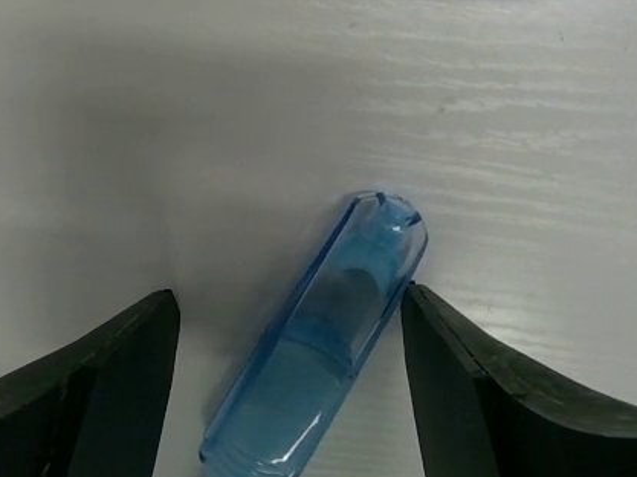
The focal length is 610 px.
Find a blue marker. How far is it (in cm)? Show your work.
Position in the image: (278, 410)
Edges: (252, 354), (339, 406)
Apparent size = sqrt((339 - 252)**2 + (406 - 354)**2) = 101 px
True size ~ 2.6 cm
Depth = focal length * true size / apparent size = 610 * 2.6 / 101 = 15.7 cm
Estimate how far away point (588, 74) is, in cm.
13.8
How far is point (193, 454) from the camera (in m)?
0.166
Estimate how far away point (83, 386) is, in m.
0.088
